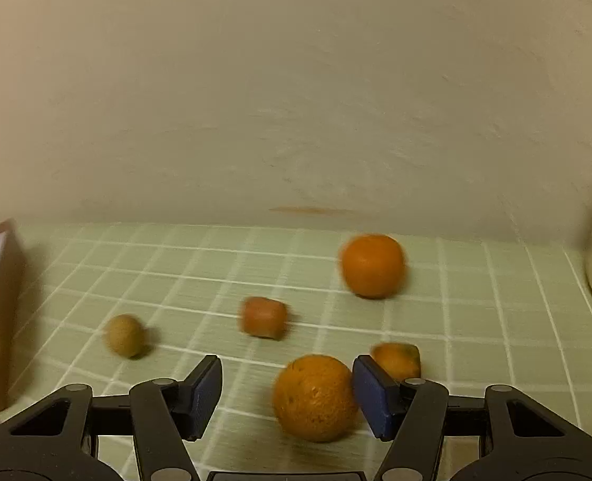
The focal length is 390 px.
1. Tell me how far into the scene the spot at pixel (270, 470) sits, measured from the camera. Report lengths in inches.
Close to 6 in.
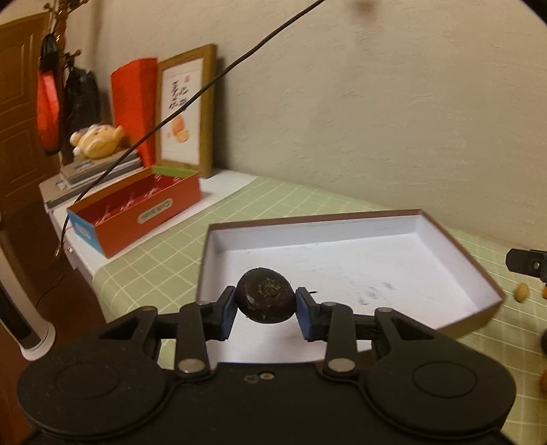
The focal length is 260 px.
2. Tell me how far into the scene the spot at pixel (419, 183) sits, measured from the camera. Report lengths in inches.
Close to 16 in.
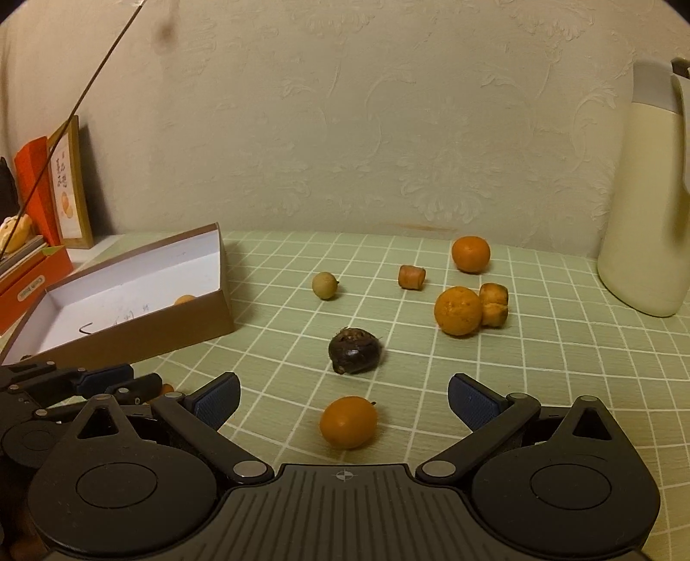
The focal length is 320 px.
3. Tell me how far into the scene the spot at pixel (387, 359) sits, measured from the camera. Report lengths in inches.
Close to 9 in.
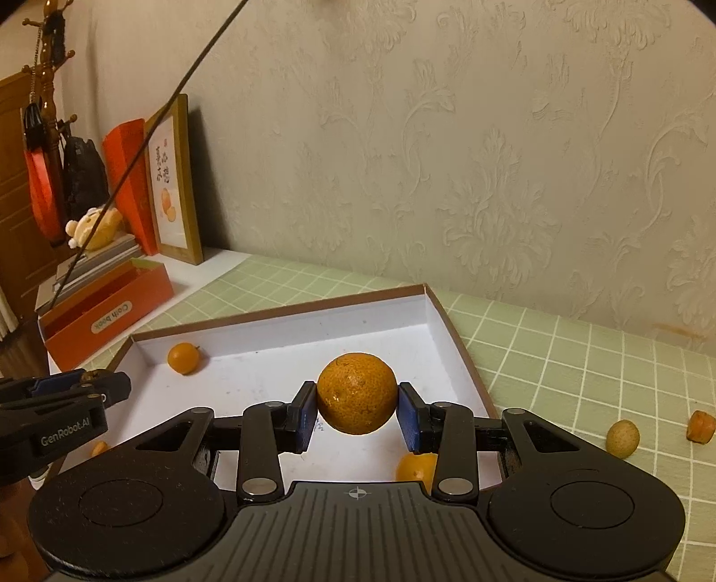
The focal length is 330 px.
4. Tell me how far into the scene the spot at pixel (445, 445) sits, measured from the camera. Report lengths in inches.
Close to 3 in.
